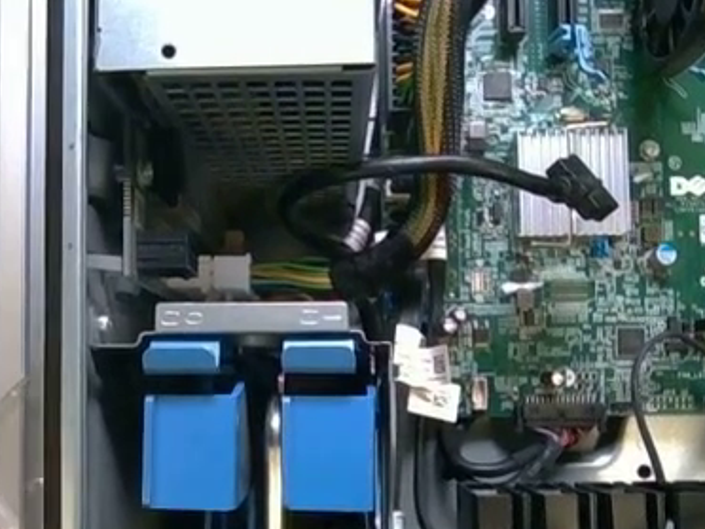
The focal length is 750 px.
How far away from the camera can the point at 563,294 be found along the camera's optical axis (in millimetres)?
310

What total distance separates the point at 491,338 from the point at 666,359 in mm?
71

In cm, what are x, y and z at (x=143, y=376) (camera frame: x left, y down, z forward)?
(4.7, 2.5, 16.5)

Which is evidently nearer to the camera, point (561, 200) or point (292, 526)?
point (292, 526)

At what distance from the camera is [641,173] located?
0.32m

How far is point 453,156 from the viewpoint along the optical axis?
0.23m

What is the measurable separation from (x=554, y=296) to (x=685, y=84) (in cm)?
10.4

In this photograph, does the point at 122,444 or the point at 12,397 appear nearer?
the point at 122,444

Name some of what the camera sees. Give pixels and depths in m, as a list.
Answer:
- disk [328, 435]: 0.166 m

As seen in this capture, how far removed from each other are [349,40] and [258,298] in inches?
3.74

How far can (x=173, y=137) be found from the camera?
202mm

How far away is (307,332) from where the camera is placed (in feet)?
0.56

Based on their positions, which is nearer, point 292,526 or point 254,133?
point 292,526

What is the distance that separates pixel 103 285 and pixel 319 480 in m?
0.07

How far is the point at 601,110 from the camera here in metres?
0.32

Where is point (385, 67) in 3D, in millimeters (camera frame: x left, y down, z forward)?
(-12, -76, 301)

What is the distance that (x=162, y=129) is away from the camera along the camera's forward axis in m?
0.20

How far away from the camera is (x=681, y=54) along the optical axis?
279 mm
